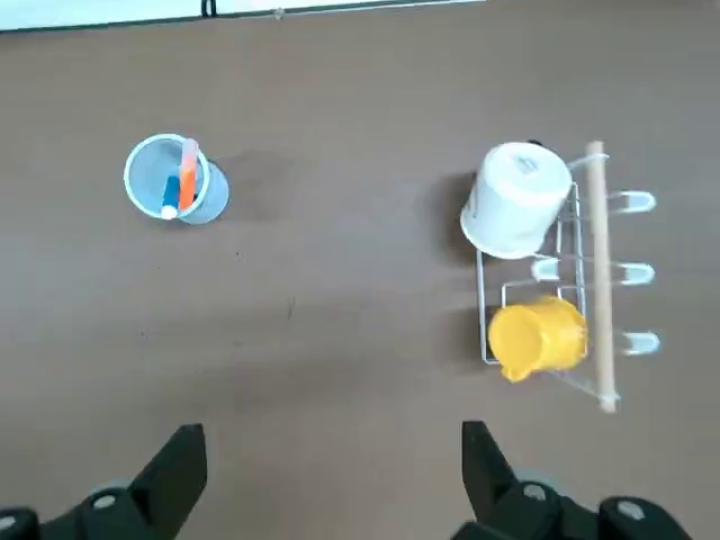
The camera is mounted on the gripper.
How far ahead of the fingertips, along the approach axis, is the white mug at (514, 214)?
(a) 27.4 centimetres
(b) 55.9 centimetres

(a)

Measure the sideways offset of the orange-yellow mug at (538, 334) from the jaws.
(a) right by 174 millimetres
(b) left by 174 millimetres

(a)

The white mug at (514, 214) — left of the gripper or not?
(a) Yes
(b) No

(b)

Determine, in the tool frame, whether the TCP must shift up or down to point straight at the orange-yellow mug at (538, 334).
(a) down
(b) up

(a)

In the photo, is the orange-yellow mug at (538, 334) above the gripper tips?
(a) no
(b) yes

(b)

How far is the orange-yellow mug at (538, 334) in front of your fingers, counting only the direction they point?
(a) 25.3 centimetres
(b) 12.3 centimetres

(a)

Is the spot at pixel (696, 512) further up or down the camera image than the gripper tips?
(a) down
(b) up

(a)

